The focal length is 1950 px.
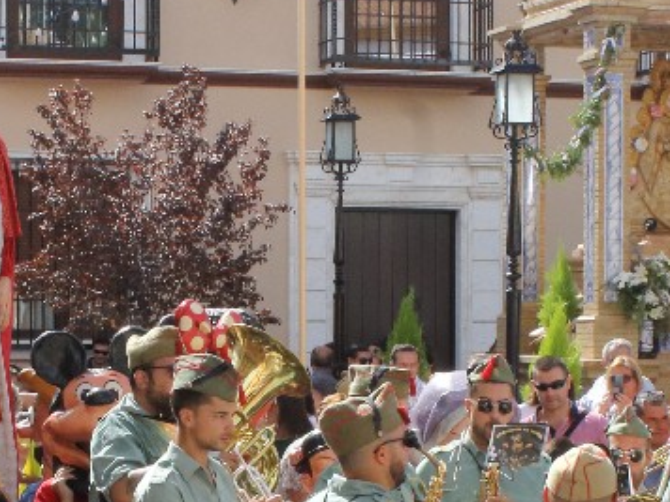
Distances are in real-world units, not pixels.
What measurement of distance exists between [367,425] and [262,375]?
3.30 meters

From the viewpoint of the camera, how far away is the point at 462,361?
23.6m

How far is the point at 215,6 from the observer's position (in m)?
22.4

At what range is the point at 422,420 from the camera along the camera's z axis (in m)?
10.8

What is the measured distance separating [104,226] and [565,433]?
1112 cm

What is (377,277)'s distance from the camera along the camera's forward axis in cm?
2330

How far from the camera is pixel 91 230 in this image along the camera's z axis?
64.5 feet

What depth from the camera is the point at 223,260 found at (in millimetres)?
20549

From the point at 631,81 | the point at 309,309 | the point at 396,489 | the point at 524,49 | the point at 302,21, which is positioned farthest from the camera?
the point at 309,309

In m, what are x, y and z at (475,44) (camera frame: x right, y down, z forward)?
(1.62, -2.40, 22.95)

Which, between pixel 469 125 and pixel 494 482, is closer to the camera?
pixel 494 482

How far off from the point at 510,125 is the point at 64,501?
8.38 m

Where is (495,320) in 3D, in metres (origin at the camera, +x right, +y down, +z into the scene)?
(1.88, 0.82, 22.84)

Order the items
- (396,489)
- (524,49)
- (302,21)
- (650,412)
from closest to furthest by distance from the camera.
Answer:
(396,489), (650,412), (302,21), (524,49)

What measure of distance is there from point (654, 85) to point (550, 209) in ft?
23.6

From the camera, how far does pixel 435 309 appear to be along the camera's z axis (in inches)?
924

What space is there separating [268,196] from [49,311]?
287cm

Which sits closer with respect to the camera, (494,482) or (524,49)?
(494,482)

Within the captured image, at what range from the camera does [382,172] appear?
2272cm

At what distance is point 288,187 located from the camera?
22728mm

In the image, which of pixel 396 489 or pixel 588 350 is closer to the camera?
pixel 396 489

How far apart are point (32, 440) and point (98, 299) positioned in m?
10.3

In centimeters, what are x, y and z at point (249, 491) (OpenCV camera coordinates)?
(-31, 88, 711)
